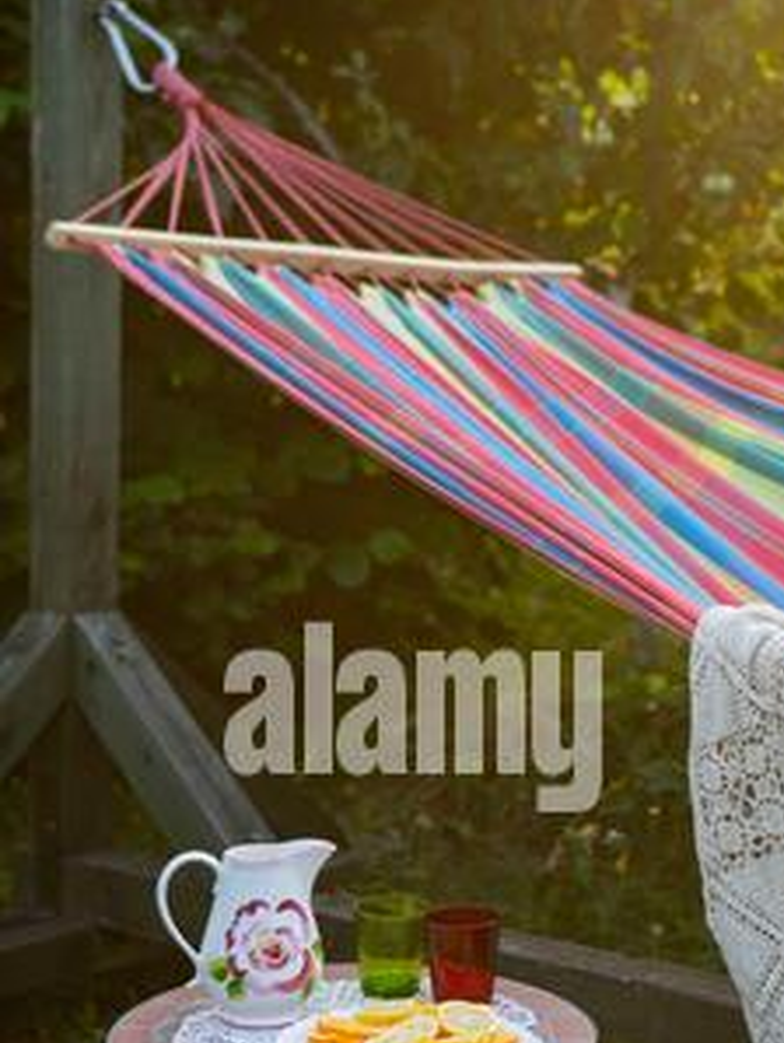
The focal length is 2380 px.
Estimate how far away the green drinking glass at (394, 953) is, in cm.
204.3
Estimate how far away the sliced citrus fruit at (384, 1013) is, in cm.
191.7
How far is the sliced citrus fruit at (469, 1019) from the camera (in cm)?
191.3
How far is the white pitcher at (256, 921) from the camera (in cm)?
200.4
